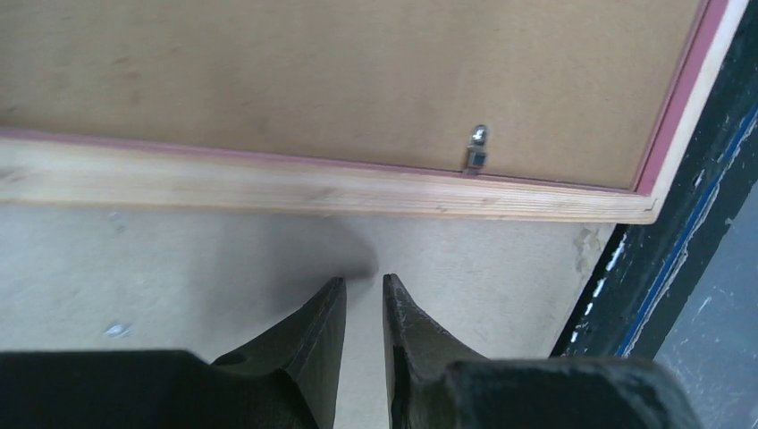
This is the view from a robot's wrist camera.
For the small metal clip, what's the left/right correction for the gripper?
a) 0.044 metres to the left
b) 0.044 metres to the right
b) 0.044 metres to the right
my fingertips and the brown backing board located at 361,79, less than 0.04 metres apart?
a) Yes
b) No
b) No
how much further forward from fingertips to the small metal clip
a) 0.021 metres
b) 0.005 metres
c) 0.041 metres
d) 0.011 metres
c) 0.041 metres
